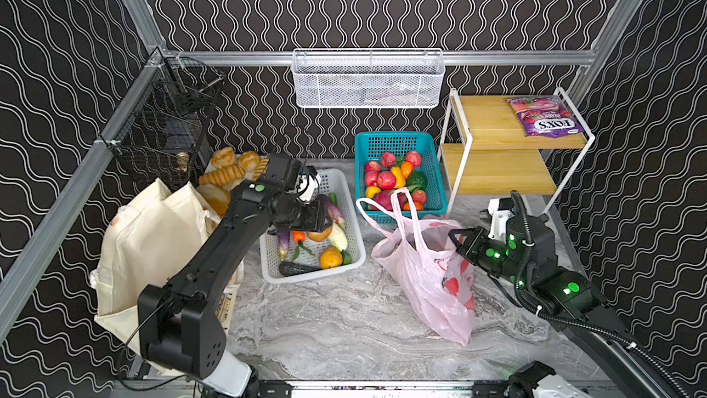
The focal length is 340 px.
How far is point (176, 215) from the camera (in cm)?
78.8
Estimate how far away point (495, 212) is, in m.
0.671
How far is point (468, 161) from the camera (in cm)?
83.1
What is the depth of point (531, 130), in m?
0.810
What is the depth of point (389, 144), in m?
1.192
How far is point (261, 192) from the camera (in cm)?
58.4
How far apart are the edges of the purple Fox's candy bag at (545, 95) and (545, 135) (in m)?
0.127
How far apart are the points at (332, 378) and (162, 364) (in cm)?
43.9
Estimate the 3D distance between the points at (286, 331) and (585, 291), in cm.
65.4
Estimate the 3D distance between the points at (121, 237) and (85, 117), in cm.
25.5
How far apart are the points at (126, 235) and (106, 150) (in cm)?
18.4
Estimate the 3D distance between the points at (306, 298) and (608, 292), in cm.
79.9
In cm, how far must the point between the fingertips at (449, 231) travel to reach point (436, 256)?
7.1
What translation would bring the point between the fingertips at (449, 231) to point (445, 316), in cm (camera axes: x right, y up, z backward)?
0.2, -19.8, -4.3
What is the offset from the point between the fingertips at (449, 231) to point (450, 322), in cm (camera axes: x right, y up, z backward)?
1.5, -21.4, -4.7
